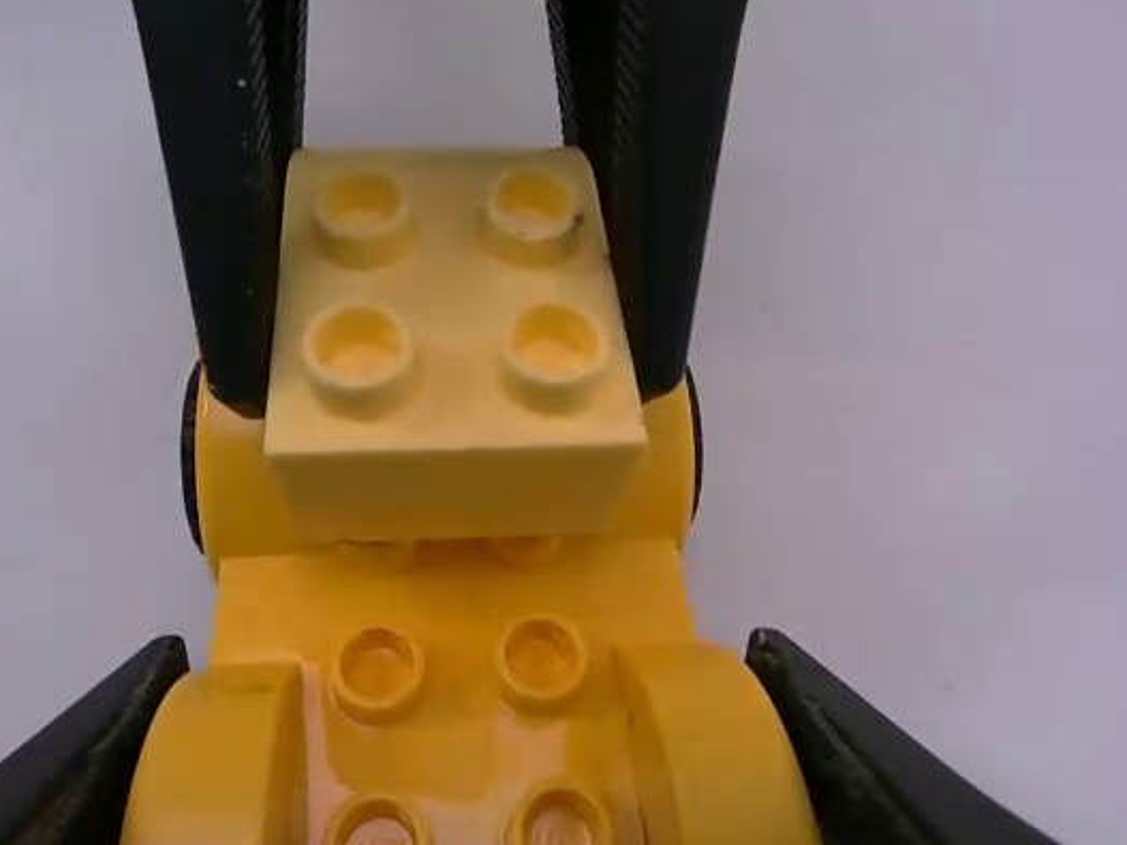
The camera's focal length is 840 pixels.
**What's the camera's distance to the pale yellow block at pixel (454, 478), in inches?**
2.9 in.

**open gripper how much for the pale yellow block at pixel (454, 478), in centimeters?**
3.2 cm.

